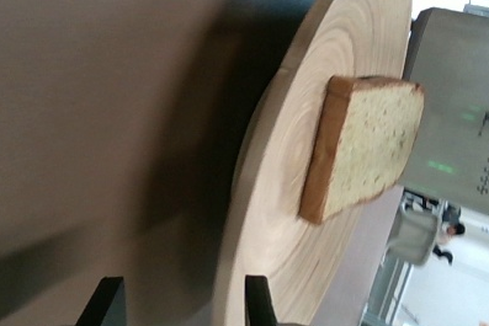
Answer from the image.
the bread at (x=368, y=122) sideways distance from gripper - right 12.1 cm
Vertical direction from the gripper axis to the bread at (x=368, y=122) in wrist view - up
the bread at (x=368, y=122) ahead of fingertips along the tool axis - 18.7 cm
